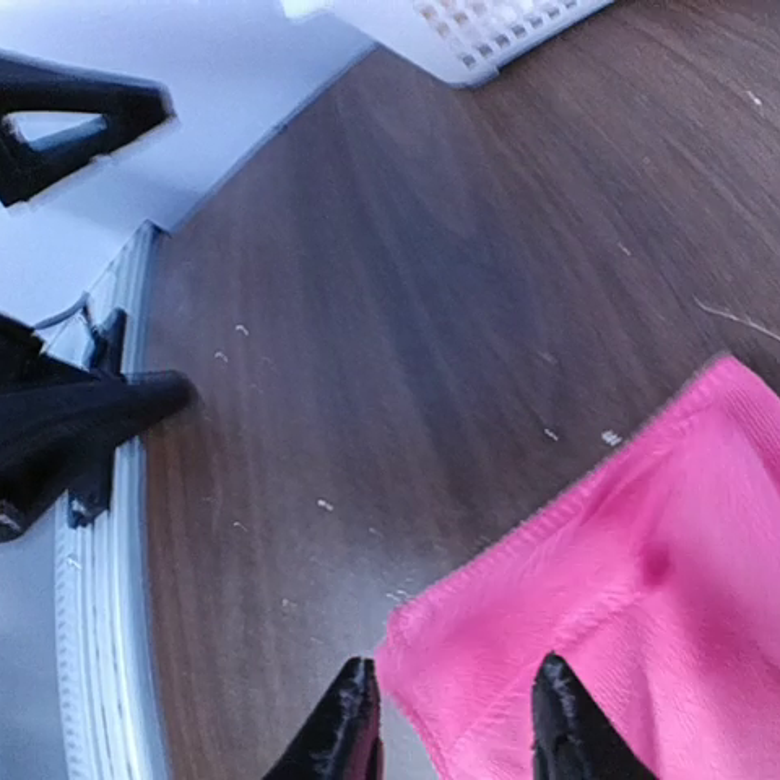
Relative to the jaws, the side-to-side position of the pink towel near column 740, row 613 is 8 centimetres right.
